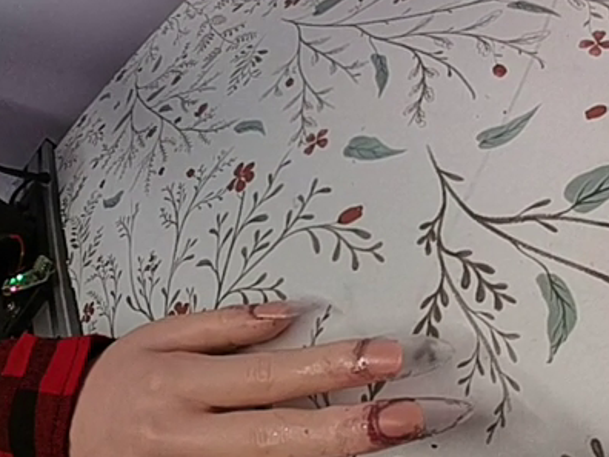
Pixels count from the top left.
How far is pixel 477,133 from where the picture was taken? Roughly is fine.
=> 19 cm
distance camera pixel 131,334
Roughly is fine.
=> 21 cm
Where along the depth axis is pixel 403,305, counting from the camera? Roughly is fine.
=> 17 cm
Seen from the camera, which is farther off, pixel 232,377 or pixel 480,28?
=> pixel 480,28
